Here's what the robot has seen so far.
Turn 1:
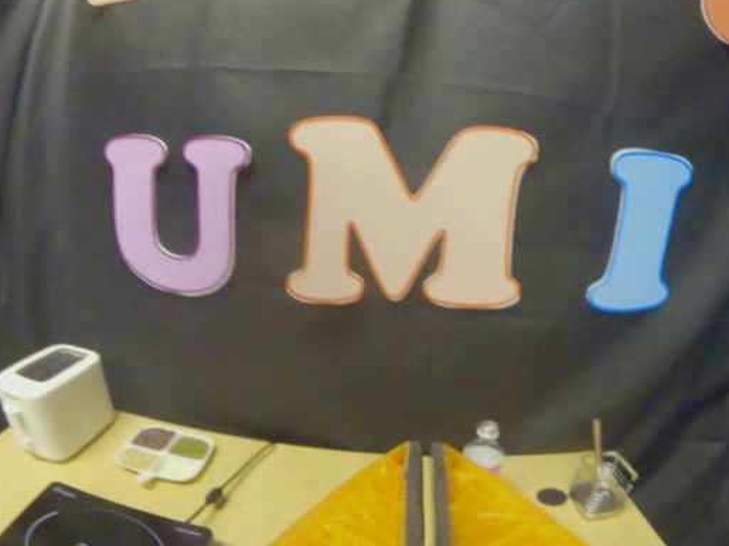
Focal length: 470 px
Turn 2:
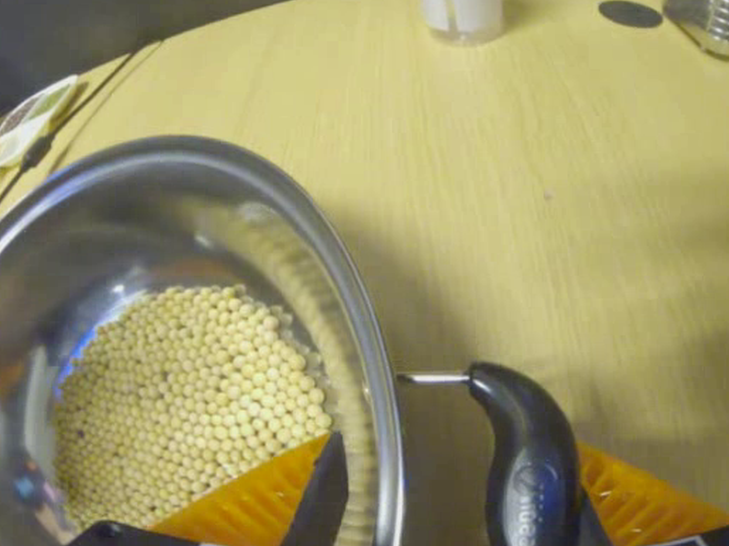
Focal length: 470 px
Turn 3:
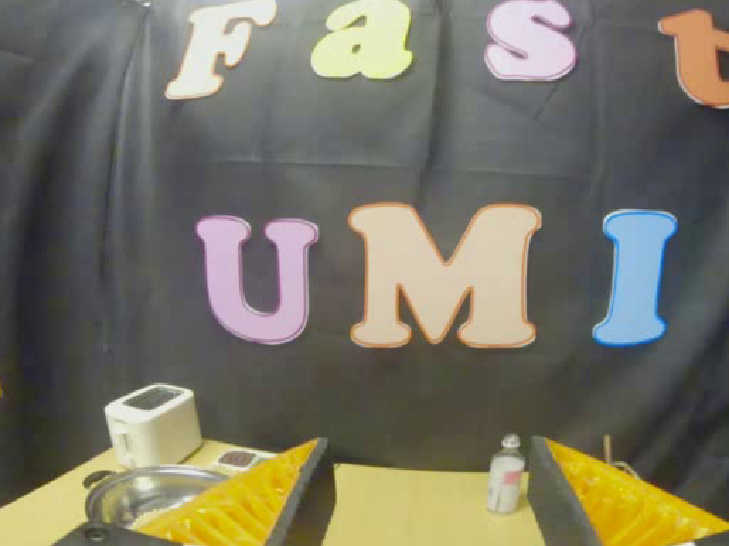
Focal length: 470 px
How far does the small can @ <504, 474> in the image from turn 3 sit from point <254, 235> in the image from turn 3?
In the real scene, point <254, 235> in the image from turn 3 and the small can @ <504, 474> in the image from turn 3 are separated by 72.6 cm, point to point.

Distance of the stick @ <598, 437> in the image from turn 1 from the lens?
The stick @ <598, 437> in the image from turn 1 sits 63.9 cm from the camera.

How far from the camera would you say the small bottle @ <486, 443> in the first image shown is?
The small bottle @ <486, 443> in the first image shown lies at roughly 59.9 cm from the camera.

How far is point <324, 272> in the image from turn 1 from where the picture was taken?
The distance from the camera to point <324, 272> in the image from turn 1 is 70.5 cm.

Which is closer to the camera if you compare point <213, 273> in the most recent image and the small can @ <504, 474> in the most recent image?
Looking at point <213, 273> in the most recent image and the small can @ <504, 474> in the most recent image, the camera sits closer to the small can @ <504, 474> in the most recent image.

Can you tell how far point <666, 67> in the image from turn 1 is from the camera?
The camera sees point <666, 67> in the image from turn 1 at a depth of 55.2 cm.

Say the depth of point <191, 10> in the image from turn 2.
The camera depth at point <191, 10> in the image from turn 2 is 42.0 cm.

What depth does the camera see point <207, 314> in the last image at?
Point <207, 314> in the last image sits 98.4 cm from the camera.

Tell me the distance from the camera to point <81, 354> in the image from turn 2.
The camera depth at point <81, 354> in the image from turn 2 is 24.4 cm.

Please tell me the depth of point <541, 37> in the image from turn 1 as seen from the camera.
The range from the camera to point <541, 37> in the image from turn 1 is 57.6 cm.

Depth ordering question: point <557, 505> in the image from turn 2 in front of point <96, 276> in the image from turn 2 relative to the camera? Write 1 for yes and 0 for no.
1

